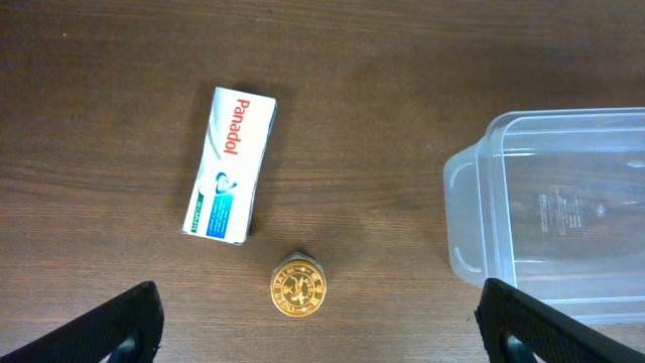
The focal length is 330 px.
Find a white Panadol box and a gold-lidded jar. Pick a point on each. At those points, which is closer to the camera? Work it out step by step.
White Panadol box: pixel (243, 111), depth: about 26.7 cm
Gold-lidded jar: pixel (298, 282), depth: about 23.0 cm
Compare the depths: 23.0 < 26.7
Answer: gold-lidded jar
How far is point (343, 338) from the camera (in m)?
0.28
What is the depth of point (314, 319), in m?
0.28
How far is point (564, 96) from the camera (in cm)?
32.0
